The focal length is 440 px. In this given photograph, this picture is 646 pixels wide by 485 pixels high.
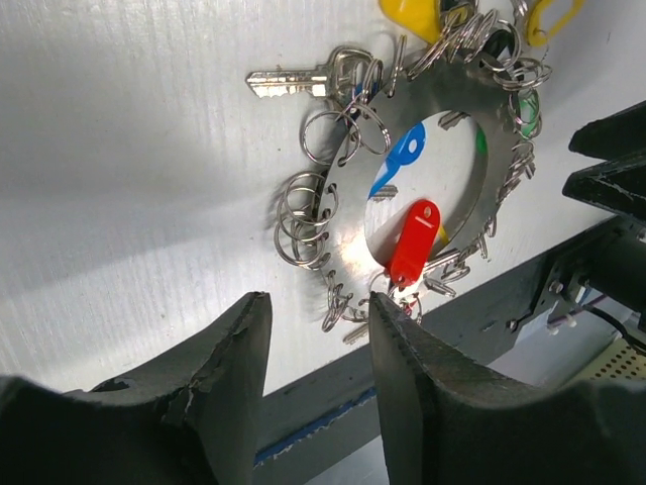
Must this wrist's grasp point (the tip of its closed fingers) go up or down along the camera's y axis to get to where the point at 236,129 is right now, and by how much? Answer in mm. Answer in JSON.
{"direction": "up", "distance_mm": 60}

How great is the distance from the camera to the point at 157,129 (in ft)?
0.46

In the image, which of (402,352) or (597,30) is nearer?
(402,352)

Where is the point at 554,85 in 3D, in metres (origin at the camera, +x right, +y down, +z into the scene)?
(0.141, -0.096, 0.266)

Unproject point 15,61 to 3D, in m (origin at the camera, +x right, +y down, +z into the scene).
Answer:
(-0.079, -0.046, 0.111)

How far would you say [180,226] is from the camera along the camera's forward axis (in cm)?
16.1

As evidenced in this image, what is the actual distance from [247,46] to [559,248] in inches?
14.07

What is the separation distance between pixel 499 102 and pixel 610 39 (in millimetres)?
122

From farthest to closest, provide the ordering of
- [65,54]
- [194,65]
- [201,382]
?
1. [194,65]
2. [65,54]
3. [201,382]

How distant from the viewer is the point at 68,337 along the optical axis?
15.5 cm

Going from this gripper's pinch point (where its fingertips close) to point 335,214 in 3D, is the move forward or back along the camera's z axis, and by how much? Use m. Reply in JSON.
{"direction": "forward", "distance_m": 0.049}

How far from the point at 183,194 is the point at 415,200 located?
5.04 inches

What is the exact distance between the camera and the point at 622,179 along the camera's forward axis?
0.676 ft

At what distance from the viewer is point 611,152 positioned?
23.5 cm

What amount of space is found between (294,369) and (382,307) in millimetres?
139

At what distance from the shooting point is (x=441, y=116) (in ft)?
0.72

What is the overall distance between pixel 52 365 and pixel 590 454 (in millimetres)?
175

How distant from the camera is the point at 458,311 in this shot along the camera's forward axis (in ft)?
1.11

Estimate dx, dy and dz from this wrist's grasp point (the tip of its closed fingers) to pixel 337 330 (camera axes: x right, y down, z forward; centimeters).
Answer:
(1.0, 3.1, 10.5)

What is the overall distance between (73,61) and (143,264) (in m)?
0.07

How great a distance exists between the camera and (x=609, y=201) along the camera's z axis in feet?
0.70

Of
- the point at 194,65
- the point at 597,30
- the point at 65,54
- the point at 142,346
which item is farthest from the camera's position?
the point at 597,30

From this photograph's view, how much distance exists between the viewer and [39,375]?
0.16 metres

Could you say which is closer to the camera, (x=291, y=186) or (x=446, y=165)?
(x=291, y=186)

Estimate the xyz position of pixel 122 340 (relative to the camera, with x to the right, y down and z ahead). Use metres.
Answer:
(-0.078, 0.038, 0.169)

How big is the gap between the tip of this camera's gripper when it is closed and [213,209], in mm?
54

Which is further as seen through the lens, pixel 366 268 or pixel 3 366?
pixel 366 268
